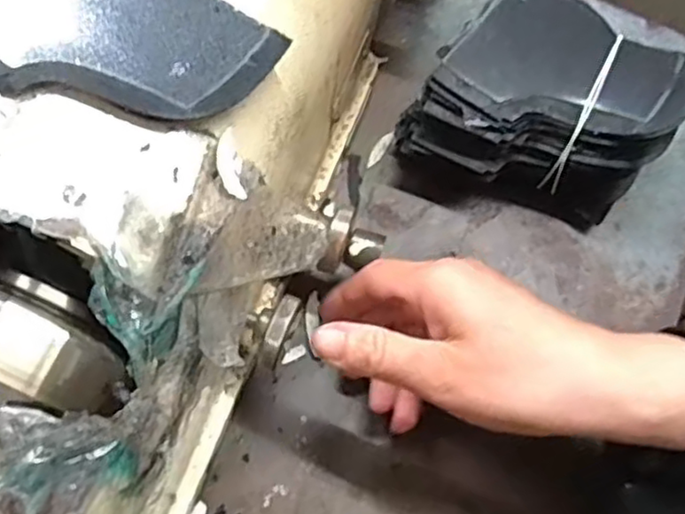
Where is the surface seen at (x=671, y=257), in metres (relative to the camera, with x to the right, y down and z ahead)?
(0.183, -0.001, 0.404)

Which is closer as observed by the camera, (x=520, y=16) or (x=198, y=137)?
(x=198, y=137)

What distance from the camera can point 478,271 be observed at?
0.29 m

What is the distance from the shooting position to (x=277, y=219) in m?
0.27

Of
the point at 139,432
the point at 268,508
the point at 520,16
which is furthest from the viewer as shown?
the point at 520,16

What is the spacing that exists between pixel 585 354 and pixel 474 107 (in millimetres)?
145

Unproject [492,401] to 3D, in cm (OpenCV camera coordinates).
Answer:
(5.5, 5.3, 26.7)

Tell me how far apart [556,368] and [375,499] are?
0.13m

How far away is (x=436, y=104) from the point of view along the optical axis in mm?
361

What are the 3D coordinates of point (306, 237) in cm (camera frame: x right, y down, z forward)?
(-1.6, -0.9, 29.4)

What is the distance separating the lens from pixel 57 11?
0.854ft

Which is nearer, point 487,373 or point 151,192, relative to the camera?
point 151,192

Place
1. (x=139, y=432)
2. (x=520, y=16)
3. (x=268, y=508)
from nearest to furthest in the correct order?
(x=139, y=432) < (x=268, y=508) < (x=520, y=16)

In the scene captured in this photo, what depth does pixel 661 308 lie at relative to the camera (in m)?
0.39

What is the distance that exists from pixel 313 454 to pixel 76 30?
231 millimetres

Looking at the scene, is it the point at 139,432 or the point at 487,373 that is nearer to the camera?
the point at 139,432

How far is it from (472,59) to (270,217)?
16.0 centimetres

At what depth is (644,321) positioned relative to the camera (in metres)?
0.39

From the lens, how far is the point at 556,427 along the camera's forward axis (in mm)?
266

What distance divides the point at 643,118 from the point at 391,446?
0.686 feet

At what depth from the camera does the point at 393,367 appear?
10.99 inches

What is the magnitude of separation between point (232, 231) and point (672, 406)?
17.0 centimetres

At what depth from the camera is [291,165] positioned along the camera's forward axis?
312 mm
